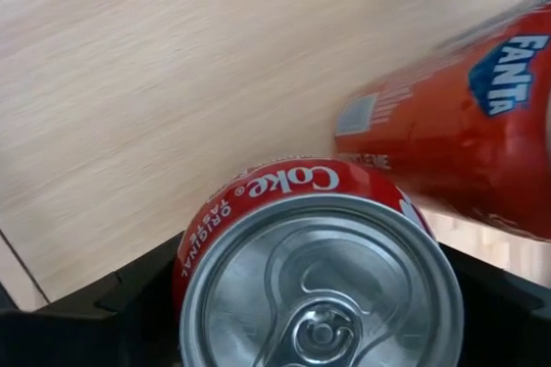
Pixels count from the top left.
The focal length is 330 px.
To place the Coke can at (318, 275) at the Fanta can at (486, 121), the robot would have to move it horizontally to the right in the image.
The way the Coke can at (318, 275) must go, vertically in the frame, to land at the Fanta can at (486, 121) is up.
